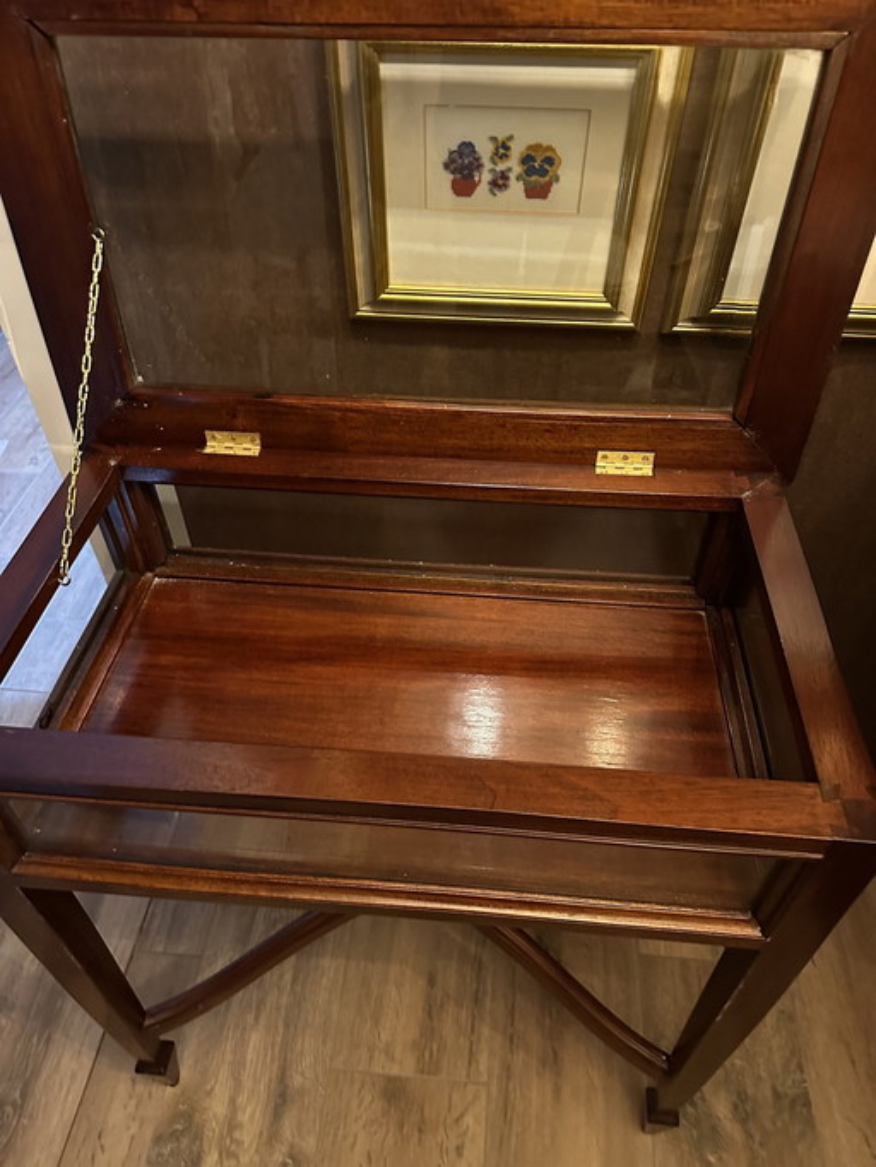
1. I'm trying to figure out how much farther back point <226, 623> is than the glass panel at <435, 211>. Any idea?
5.6 inches
2. I'm trying to figure out how much farther back point <697, 159> is than point <851, 858>. Any idea?
4.7 inches
3. Camera distance of the brass chain at <82, 406>?
38.7 inches
4. Estimate the distance from the camera to the polished wood panel at <418, 678>.
40.2 inches
5. How far is point <65, 509> from me, looking through this camera?
37.9 inches
6. Measure the brass chain at <82, 406> to the polished wood panel at <418, 678>, straight line.
13.7 inches
